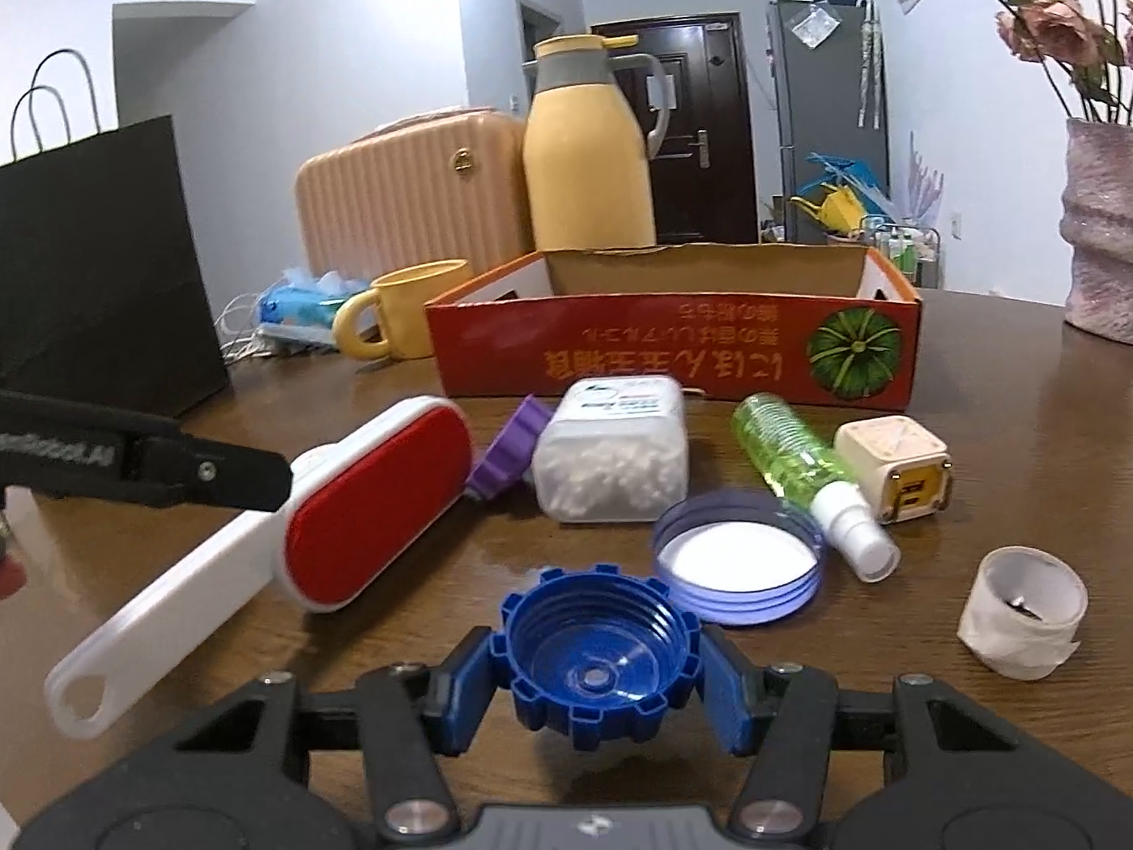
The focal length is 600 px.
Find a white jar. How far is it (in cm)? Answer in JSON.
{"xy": [611, 459], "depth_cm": 25.3}
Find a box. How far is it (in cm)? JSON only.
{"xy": [804, 324], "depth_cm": 32.8}
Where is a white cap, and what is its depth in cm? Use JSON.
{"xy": [840, 507], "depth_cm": 21.8}
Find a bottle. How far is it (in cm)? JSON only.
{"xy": [799, 467], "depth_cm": 24.5}
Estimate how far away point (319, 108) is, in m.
2.517
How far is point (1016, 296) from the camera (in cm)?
114.7
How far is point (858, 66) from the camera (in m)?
2.208
